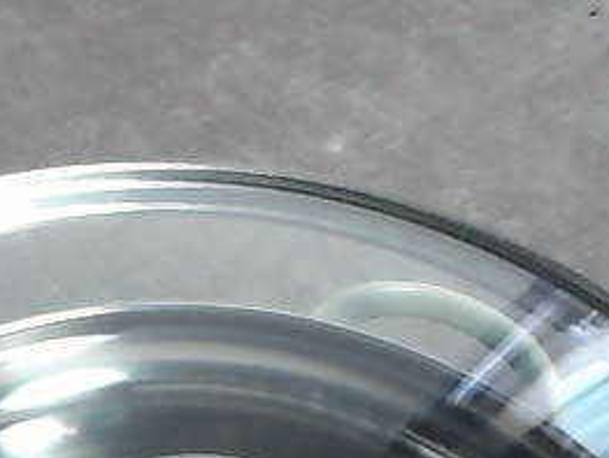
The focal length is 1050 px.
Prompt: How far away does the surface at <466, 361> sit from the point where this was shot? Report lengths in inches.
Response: 6.8

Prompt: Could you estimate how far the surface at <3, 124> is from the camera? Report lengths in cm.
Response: 50.6

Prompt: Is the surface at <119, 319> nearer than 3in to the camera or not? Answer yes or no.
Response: No.

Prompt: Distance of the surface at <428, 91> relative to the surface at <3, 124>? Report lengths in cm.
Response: 21.2

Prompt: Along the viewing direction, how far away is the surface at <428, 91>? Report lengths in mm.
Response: 547

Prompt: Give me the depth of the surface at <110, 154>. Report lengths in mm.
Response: 498

